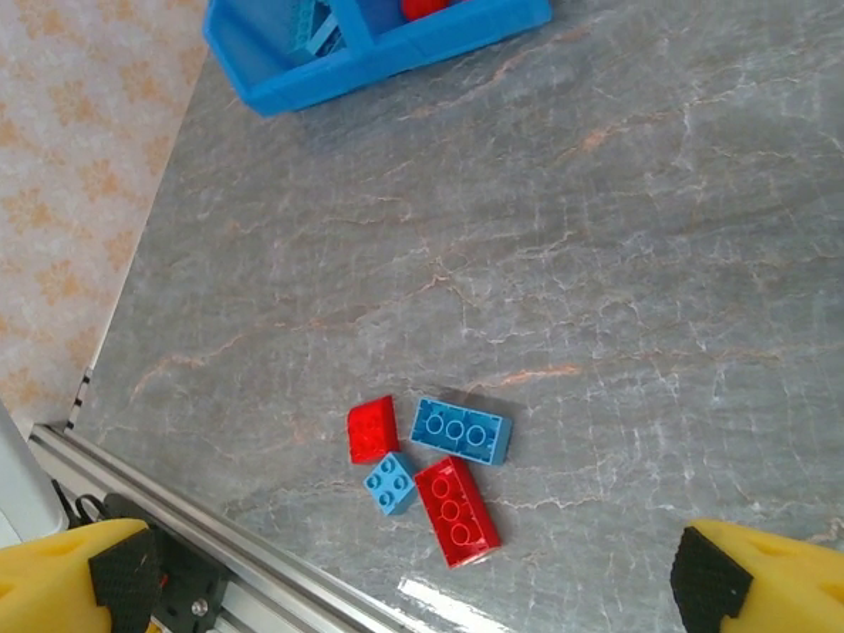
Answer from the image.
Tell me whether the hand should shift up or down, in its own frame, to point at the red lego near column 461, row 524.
You'd move down.
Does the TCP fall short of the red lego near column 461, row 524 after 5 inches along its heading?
yes
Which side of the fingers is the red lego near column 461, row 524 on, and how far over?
Roughly 1.2 inches right.
